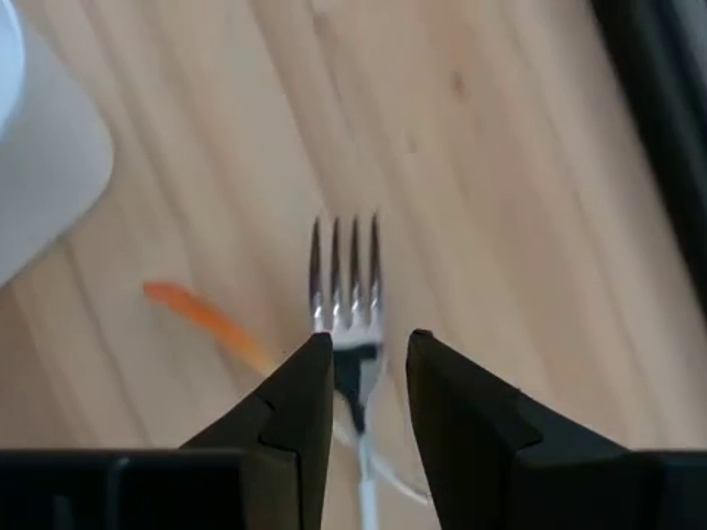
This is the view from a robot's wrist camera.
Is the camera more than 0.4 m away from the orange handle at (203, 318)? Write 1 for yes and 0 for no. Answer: 0
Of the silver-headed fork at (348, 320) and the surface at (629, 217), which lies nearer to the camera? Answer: The silver-headed fork at (348, 320).
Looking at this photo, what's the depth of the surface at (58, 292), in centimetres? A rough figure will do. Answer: ~17 cm.
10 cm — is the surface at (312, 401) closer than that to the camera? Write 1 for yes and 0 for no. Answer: 1
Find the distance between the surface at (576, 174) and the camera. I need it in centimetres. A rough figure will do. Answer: ~20 cm.
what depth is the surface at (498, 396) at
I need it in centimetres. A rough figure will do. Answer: ~7 cm.
